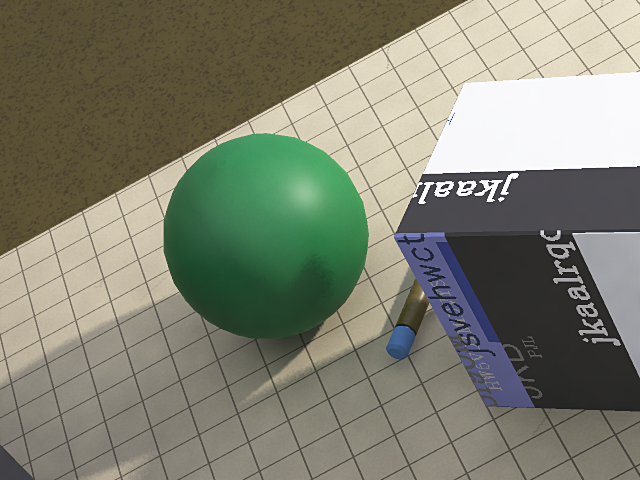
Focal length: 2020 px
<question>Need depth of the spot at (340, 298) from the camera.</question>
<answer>The depth is 65.2 centimetres.</answer>
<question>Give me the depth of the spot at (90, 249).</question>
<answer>75.7 centimetres or so.</answer>
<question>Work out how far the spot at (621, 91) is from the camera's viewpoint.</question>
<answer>57.1 centimetres from the camera.</answer>
